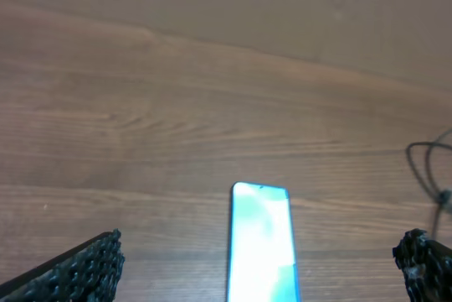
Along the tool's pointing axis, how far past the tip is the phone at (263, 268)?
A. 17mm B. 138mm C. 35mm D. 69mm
B
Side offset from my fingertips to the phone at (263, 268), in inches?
0.5in to the right
